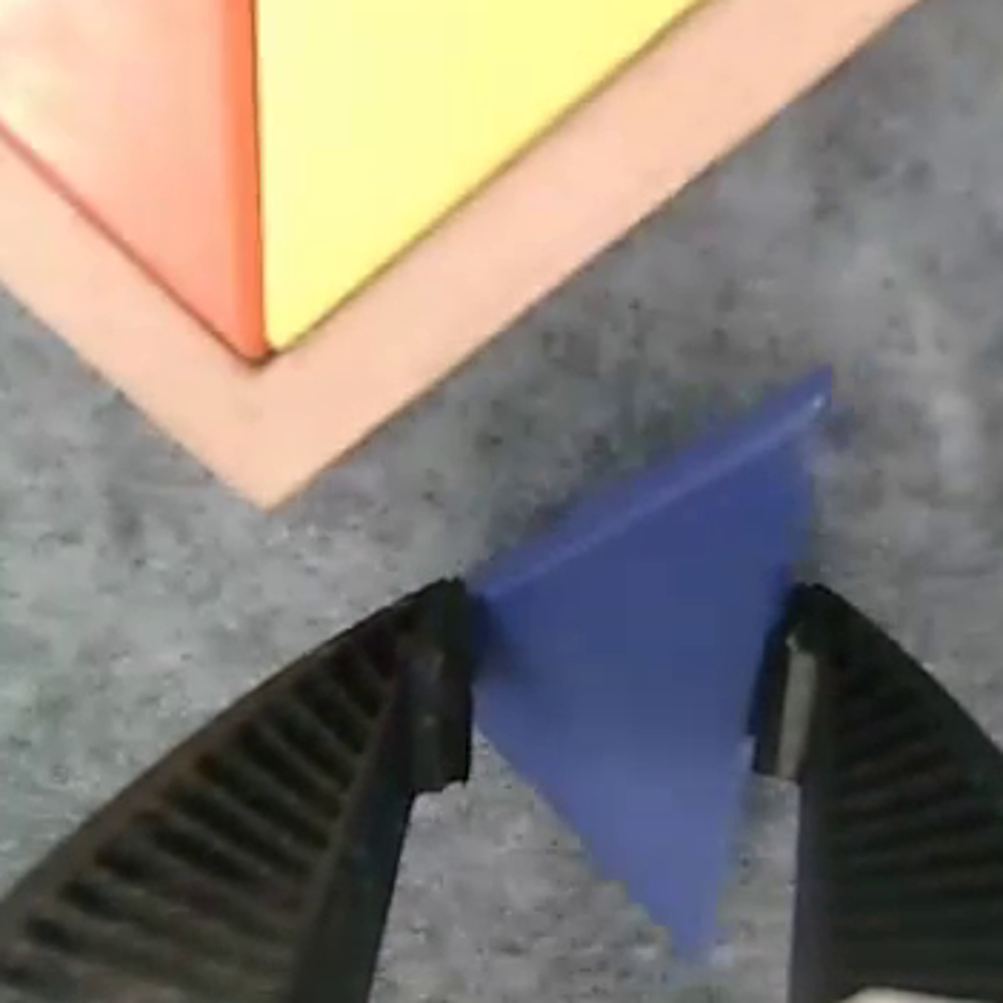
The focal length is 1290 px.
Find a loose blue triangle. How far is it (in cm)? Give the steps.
Location: (664, 552)
Edges: (472, 593), (761, 663)
Span in pixels = √((761 - 472)² + (663 - 593)²) = 297 px
Actual span ≈ 2.7 cm
Distance from the camera = focal length · actual span / span in pixels = 1290 · 2.7 / 297 = 11.7 cm
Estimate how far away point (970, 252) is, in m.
0.111
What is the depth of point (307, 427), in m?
0.109
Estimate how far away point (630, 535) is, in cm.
11.3
